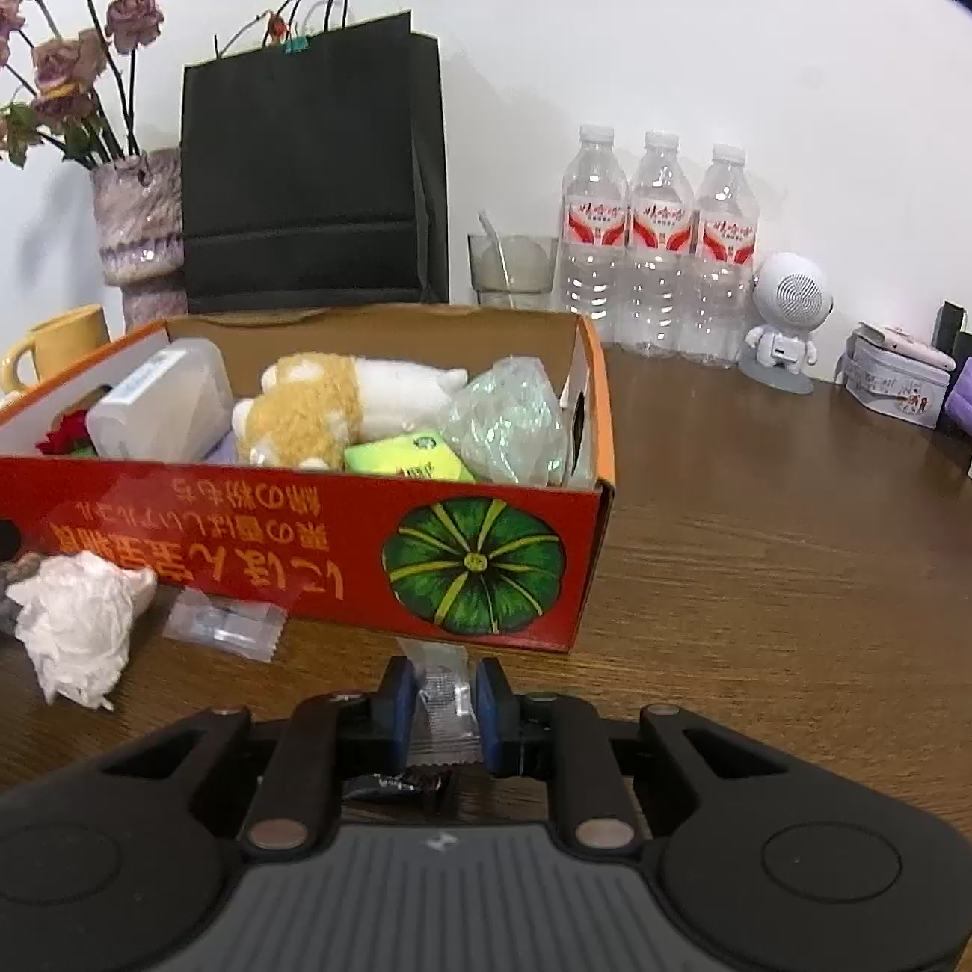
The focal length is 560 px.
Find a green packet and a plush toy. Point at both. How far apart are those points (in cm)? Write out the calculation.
Green packet: at (419, 454), depth ≈ 25.7 cm
Plush toy: at (320, 403), depth ≈ 27.2 cm
Offset in the image plane ≈ 5.9 cm
Depth offset = 27.2 - 25.7 = 1.5 cm
Straight-line distance = √(offset in the image plane² + depth offset²) = √(5.9² + 1.5²) = 6.1 cm
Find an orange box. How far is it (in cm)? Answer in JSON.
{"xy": [424, 558], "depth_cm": 18.1}
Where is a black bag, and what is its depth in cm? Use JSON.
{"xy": [312, 156], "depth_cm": 40.0}
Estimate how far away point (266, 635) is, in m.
0.203
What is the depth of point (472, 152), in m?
0.464
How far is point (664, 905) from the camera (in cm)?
4.3
